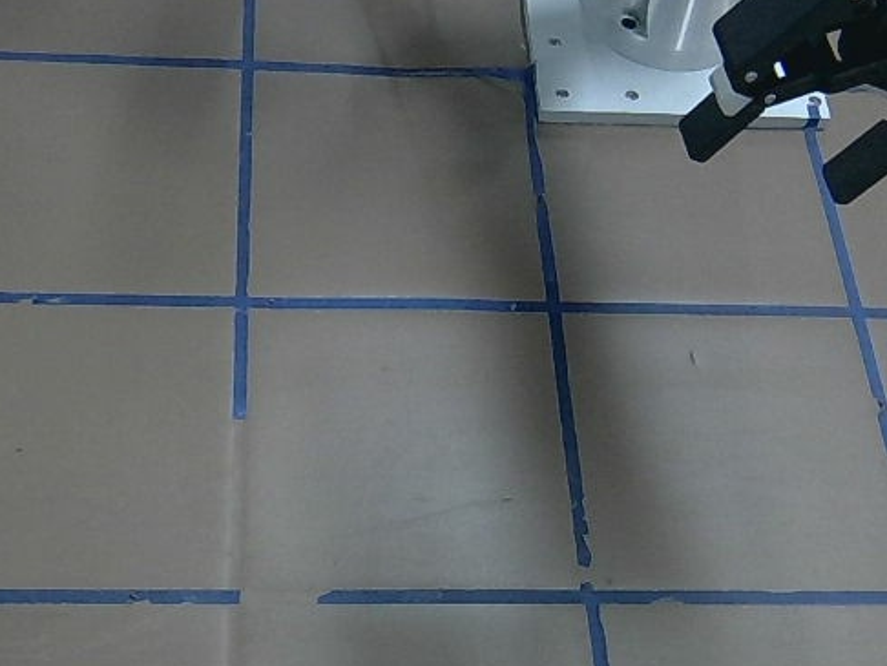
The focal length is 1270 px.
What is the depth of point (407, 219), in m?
1.016
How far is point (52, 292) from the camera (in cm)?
96.2
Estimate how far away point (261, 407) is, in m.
0.924
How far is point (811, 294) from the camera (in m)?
0.994
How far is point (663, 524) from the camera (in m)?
0.898
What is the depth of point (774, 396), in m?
0.949
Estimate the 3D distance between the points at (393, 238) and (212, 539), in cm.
29.1
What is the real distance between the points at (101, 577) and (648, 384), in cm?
42.2
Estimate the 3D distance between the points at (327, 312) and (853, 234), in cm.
43.7
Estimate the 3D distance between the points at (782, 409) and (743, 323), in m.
0.079
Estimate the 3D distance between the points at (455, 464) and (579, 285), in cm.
19.1
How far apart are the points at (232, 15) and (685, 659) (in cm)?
66.0
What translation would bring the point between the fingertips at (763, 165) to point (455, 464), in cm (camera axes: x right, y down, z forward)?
-10.7, 14.9, 33.7
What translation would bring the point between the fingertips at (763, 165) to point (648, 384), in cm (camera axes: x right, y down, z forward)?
4.1, 9.1, 37.8
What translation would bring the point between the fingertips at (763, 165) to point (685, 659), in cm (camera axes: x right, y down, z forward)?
4.0, 27.5, 27.6
